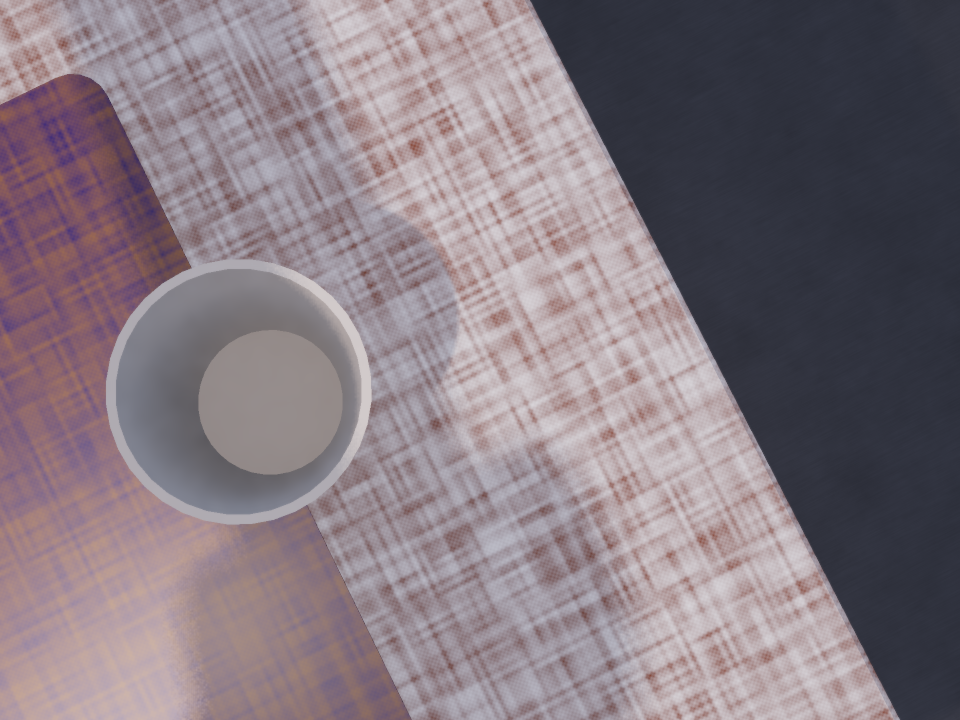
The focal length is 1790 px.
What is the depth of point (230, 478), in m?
0.611
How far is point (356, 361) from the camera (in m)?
0.558
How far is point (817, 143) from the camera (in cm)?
155.6
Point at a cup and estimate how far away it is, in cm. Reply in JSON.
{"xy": [238, 391], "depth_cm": 63.6}
